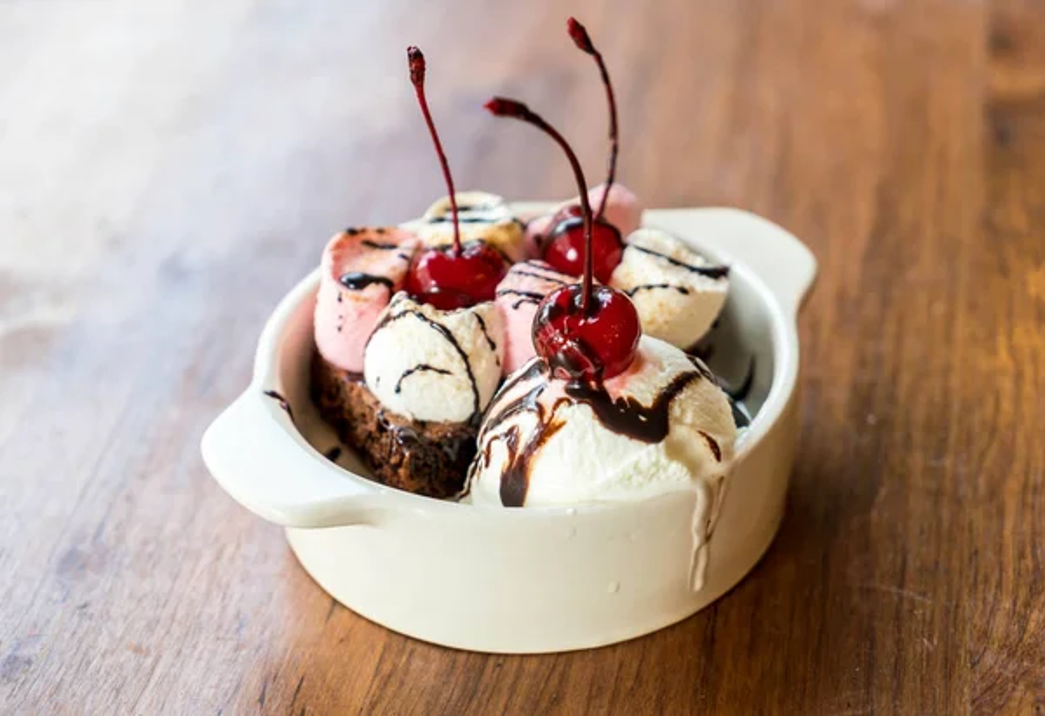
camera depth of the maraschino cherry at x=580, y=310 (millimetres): 375
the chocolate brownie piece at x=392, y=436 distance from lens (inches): 16
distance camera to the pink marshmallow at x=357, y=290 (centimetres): 41
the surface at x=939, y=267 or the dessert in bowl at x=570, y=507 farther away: surface at x=939, y=267
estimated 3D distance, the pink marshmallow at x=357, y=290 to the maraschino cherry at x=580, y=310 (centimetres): 6
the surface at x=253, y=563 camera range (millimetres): 417
